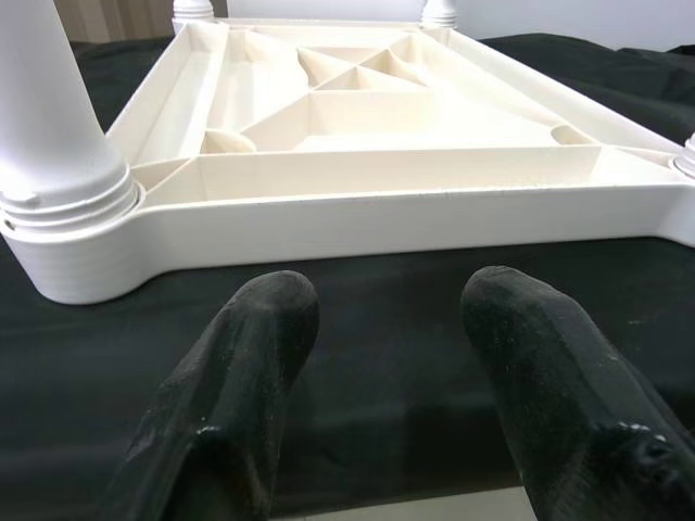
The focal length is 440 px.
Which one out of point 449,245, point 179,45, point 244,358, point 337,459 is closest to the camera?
point 244,358

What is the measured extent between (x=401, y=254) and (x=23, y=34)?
6.46 inches

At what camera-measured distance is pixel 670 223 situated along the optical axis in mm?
241

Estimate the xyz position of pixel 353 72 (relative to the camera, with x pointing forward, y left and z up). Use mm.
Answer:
(396, 1, 164)

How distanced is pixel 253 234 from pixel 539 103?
0.29 meters

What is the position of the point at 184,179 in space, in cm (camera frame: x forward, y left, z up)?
(21.4, 8.2, 3.7)

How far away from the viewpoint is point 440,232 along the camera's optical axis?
0.22 m

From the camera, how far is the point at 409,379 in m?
0.16

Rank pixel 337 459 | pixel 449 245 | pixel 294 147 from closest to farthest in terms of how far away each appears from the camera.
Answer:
pixel 337 459 < pixel 449 245 < pixel 294 147

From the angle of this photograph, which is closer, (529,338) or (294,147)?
(529,338)

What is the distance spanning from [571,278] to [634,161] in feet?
0.33

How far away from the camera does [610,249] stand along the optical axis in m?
0.23

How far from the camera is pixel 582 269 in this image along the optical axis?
216 millimetres

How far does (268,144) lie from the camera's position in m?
0.29

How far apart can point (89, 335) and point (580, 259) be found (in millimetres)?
222

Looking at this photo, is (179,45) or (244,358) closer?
(244,358)

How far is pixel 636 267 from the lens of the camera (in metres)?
0.22

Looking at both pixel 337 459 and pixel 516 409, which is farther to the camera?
pixel 337 459

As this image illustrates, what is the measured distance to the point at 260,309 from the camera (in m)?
0.08

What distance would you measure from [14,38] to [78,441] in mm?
122

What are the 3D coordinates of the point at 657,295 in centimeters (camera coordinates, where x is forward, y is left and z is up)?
(20.3, -13.9, -1.9)

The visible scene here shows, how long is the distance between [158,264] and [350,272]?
0.273 ft

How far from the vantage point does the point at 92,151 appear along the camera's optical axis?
0.16 meters
